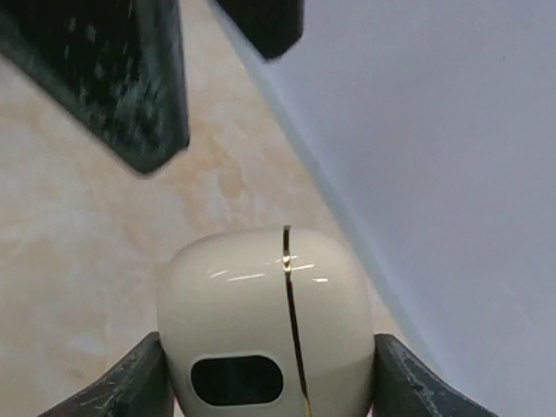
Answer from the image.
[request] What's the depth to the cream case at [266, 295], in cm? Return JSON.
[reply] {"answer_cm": 11.9}
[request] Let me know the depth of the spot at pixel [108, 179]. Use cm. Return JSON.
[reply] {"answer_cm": 45.7}
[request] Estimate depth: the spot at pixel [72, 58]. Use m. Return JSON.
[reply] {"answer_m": 0.100}
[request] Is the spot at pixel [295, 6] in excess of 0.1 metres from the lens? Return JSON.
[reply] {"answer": true}
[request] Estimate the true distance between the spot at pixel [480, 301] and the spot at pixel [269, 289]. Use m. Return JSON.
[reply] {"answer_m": 0.441}
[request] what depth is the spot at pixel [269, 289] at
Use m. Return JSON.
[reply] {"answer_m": 0.119}
